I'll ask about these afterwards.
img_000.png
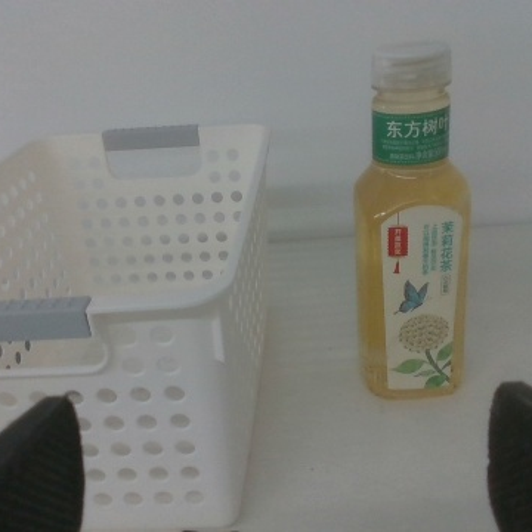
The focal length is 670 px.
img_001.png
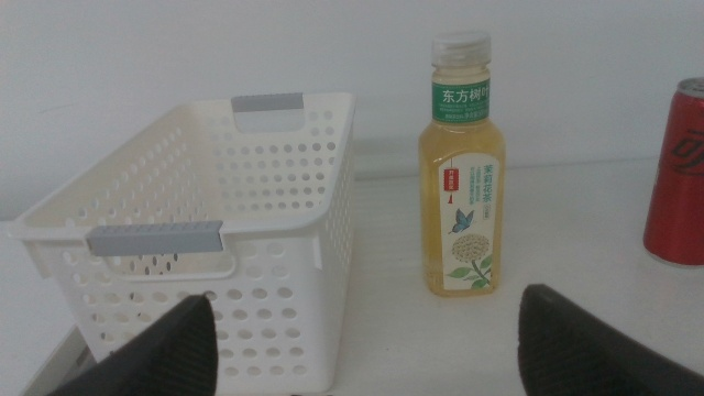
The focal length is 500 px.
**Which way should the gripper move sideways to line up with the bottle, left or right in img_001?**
right

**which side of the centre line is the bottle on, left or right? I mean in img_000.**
right

